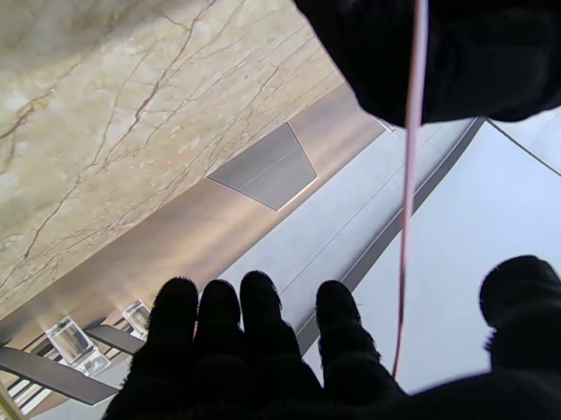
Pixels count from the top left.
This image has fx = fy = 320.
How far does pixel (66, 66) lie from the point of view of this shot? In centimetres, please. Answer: 18.9 centimetres.
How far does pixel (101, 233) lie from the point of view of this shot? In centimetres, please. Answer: 39.0 centimetres.
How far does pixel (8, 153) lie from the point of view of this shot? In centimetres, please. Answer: 20.4 centimetres.
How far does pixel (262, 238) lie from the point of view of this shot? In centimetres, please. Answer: 54.0 centimetres.
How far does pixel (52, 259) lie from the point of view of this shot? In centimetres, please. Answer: 34.8 centimetres.
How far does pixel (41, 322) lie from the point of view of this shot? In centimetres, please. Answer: 40.6 centimetres.
